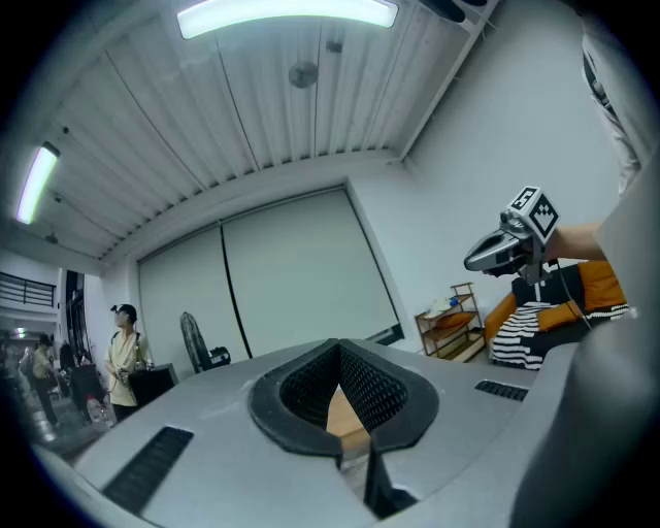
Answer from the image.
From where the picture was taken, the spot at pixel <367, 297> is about 174 cm away.
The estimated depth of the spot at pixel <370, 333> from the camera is 165 cm.
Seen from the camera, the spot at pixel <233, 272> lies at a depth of 161 cm.
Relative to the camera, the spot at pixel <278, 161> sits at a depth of 160 cm.
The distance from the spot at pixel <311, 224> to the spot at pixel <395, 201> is 110 cm.
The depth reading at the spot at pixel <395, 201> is 184 cm.
